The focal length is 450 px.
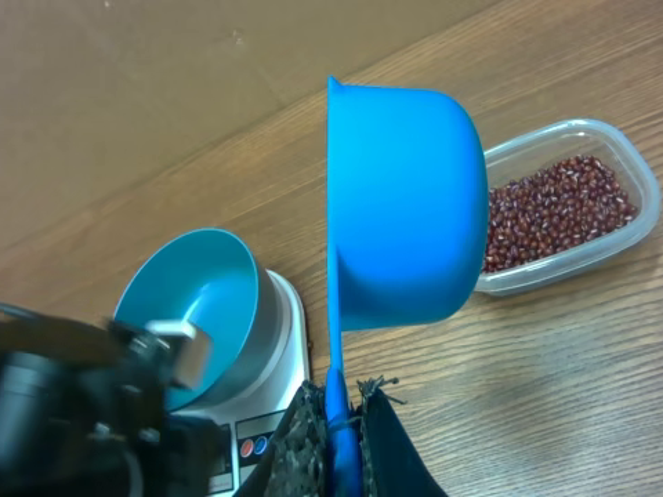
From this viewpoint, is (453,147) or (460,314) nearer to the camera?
(453,147)

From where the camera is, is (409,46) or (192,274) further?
(409,46)

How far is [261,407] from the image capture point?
41.1cm

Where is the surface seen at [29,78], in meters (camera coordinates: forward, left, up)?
(0.571, 0.375, 0.213)

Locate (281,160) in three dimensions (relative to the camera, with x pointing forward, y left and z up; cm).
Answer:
(59.4, 6.5, 11.6)

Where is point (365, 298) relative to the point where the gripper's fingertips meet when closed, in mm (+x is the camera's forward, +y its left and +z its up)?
(12, -4, 22)

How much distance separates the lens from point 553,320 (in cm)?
35.1

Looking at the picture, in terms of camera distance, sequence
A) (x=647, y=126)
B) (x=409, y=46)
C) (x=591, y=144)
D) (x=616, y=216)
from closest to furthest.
(x=616, y=216), (x=591, y=144), (x=647, y=126), (x=409, y=46)

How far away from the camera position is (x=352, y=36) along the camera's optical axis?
1.868 feet

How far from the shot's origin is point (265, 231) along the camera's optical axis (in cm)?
54.5

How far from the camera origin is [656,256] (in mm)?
337

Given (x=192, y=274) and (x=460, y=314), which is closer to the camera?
(x=460, y=314)

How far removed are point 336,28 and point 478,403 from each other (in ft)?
1.524

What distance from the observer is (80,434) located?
214 millimetres

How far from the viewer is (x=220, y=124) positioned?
66.0cm

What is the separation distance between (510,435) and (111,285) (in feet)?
1.777

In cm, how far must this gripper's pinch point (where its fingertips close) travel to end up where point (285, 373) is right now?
33.2

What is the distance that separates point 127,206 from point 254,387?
1.421 feet

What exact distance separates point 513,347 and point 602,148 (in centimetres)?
17.1

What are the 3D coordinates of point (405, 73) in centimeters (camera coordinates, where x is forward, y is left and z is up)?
(56.4, -9.5, 22.3)

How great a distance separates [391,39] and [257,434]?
494 millimetres

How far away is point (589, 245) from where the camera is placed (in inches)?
11.55

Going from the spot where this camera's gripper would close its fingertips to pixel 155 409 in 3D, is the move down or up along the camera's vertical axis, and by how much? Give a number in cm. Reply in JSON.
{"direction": "down", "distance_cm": 6.7}

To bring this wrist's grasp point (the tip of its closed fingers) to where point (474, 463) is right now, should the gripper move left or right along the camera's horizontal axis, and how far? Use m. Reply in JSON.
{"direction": "right", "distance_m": 0.103}

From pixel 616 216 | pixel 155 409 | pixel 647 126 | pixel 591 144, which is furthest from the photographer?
pixel 647 126

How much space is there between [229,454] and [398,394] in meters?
0.162

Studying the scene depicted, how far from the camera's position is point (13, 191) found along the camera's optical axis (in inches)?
28.24
